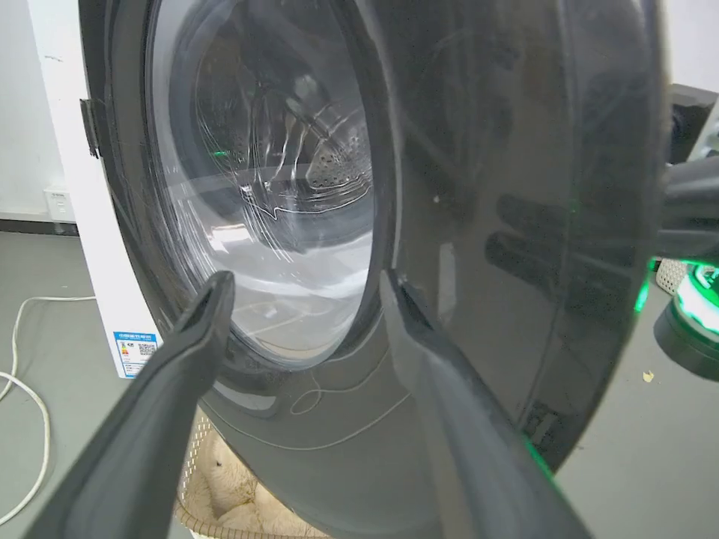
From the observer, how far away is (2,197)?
0.923m

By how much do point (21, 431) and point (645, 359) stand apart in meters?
1.288

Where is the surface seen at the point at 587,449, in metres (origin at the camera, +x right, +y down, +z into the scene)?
(0.406, 0.323, 0.696)

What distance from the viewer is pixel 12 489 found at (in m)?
0.452

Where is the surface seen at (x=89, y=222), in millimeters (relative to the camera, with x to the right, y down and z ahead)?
(-361, -62, 444)

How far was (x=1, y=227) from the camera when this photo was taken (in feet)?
3.182

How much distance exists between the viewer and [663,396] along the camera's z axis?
0.834m

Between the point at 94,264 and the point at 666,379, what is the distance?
1170 mm

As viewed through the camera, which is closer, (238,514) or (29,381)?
(238,514)

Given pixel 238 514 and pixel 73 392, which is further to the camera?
pixel 73 392

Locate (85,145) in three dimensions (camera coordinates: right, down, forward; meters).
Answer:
(-0.325, -0.148, 0.390)

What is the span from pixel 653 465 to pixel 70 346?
1120 mm

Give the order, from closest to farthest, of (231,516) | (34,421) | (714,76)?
(231,516), (34,421), (714,76)

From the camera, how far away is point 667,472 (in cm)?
67.7

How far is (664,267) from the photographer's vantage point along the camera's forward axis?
121.8 cm

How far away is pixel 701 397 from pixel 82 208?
1.229 meters

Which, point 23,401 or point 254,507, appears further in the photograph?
point 23,401

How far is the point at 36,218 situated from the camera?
971mm

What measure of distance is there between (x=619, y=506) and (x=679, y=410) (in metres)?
0.323

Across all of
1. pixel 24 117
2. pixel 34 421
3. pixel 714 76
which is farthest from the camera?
pixel 714 76

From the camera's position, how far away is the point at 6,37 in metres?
0.726

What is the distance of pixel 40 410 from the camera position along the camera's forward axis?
55.6 cm

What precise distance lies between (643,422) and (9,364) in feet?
4.077
